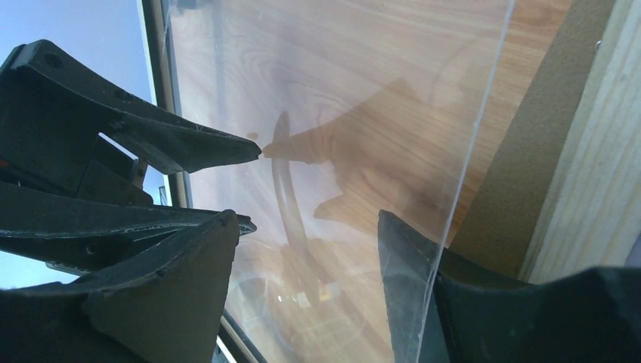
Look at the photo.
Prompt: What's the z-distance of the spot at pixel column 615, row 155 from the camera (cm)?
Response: Roughly 8.4 centimetres.

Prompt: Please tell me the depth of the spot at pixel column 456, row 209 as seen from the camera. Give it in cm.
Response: Roughly 12.8 centimetres.

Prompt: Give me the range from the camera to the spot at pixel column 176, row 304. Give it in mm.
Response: Roughly 86 millimetres.

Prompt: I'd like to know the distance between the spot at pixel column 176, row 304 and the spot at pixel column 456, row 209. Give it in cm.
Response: Roughly 10.4 centimetres.

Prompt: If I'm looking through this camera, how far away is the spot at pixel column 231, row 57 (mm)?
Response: Roughly 282 millimetres.

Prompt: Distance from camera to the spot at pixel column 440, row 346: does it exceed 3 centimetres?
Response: Yes.

